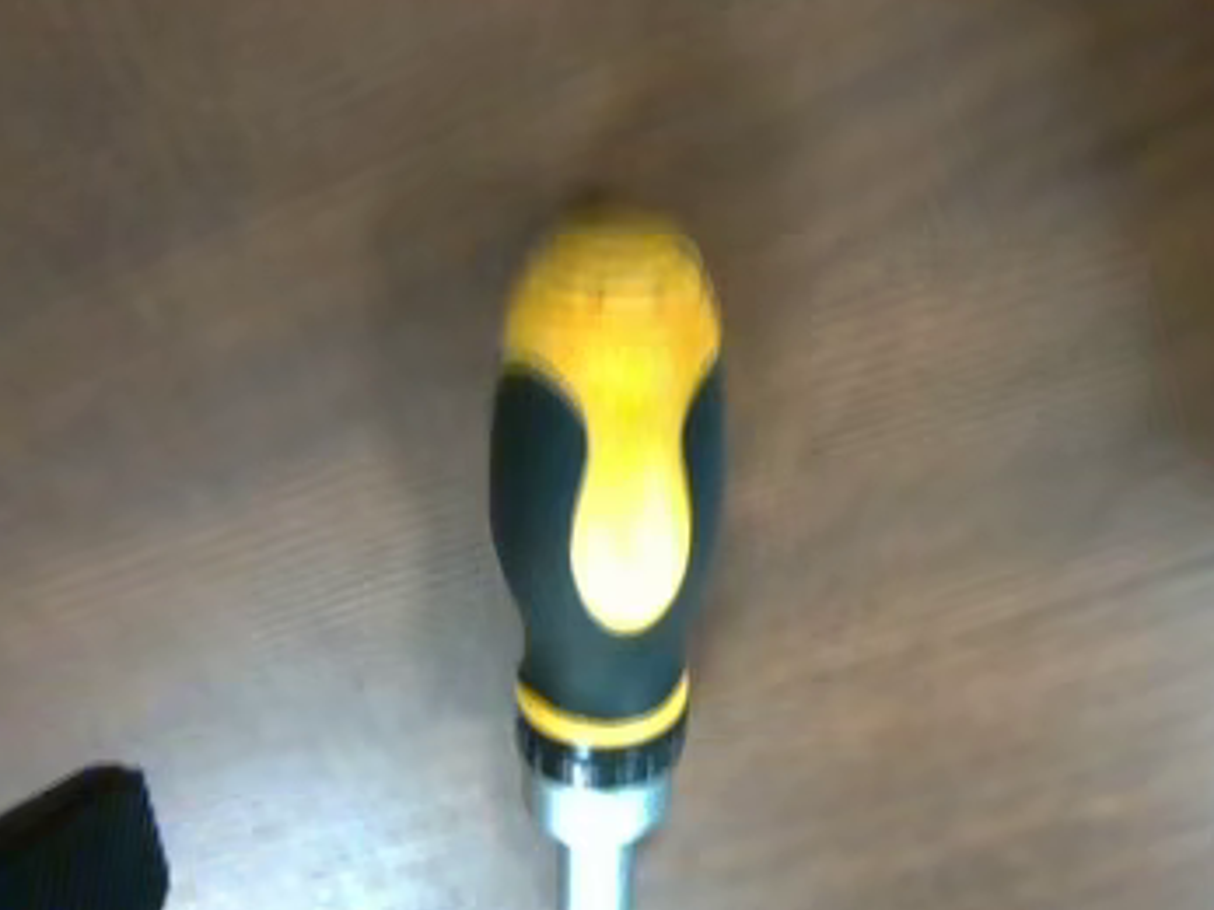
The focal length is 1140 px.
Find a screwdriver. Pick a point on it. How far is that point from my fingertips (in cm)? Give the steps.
Where the fingertips would meet: pixel (692, 821), depth ≈ 9.5 cm
Screwdriver: pixel (610, 383), depth ≈ 13.1 cm
Forward = object depth - fingertip depth = 13.1 - 9.5 = 3.6 cm
Right of the fingertips ≈ -1.0 cm
Down from the fingertips ≈ -3.8 cm
Straight-line distance = √(forward² + right² + down²) = √(3.6² + (-1.0)² + (-3.8)²) = 5.3 cm
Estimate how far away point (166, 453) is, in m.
0.166
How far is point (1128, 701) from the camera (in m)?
0.176
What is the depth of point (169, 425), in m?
0.165
